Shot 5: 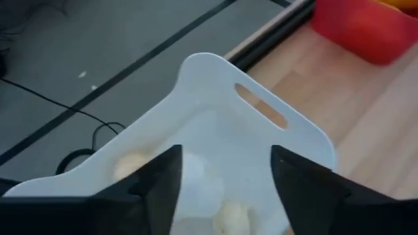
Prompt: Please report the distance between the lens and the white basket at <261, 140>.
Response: ~8.3 inches

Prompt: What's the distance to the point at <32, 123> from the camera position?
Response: ~55.5 inches

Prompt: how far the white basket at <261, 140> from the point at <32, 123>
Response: ~68.1 inches

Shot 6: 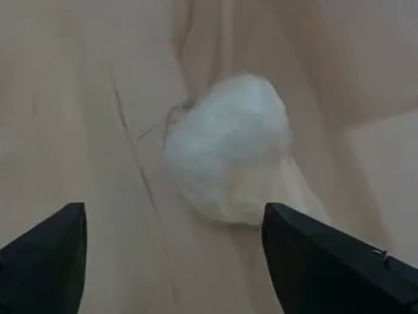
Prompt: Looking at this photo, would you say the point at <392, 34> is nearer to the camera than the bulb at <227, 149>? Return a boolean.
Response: False

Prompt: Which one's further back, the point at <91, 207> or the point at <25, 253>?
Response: The point at <91, 207>

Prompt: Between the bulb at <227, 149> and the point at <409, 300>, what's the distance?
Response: ~2.7 inches

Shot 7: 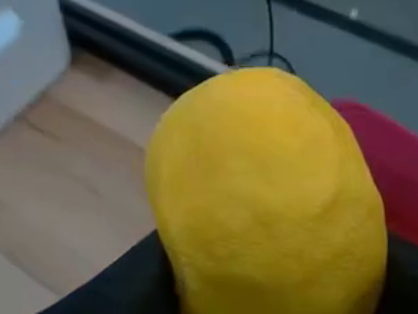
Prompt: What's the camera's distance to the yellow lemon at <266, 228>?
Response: ~3.0 inches

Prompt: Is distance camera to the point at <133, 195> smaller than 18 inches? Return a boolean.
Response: True

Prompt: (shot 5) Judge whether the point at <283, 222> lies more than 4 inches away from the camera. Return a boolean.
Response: True

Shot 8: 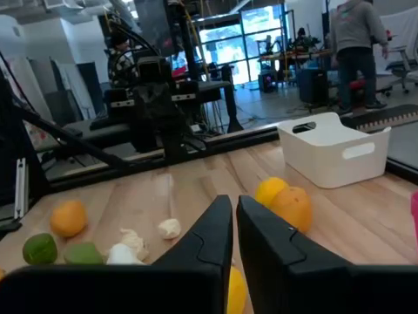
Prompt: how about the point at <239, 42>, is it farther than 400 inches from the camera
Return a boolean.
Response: False

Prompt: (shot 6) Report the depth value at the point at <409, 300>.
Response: ~2.6 inches

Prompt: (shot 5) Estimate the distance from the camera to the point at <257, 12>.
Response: ~64.0 inches

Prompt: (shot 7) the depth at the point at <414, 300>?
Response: ~3.1 inches

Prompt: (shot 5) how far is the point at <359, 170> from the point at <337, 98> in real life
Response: ~3.2 inches

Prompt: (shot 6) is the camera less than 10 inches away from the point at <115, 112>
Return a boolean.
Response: True

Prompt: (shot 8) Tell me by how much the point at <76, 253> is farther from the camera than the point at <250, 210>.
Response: ~10.3 inches

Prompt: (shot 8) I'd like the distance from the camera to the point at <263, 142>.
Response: ~30.5 inches

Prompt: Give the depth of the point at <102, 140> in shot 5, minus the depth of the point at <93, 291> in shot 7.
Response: 47.2 inches

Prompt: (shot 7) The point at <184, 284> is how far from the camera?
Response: ~3.3 inches

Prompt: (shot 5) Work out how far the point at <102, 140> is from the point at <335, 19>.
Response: ~52.0 inches

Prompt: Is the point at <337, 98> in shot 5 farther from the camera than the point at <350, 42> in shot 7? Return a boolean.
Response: False

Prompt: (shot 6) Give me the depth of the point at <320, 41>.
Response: ~6.8 inches

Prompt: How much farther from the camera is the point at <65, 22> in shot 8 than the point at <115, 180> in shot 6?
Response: 155.0 inches

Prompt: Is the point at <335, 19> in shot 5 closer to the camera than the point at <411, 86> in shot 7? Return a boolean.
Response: True

